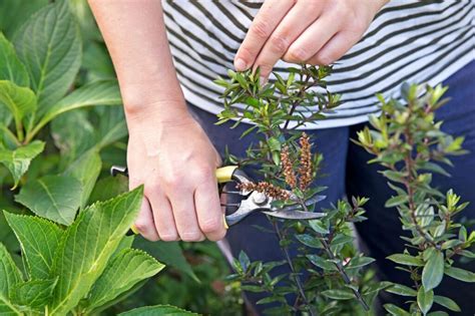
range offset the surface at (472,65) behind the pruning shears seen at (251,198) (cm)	18.9
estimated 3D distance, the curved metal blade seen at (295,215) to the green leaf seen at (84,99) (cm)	43.7
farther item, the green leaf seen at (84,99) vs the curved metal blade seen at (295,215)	green leaf
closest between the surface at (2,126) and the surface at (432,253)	surface at (432,253)
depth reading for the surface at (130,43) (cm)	119.4
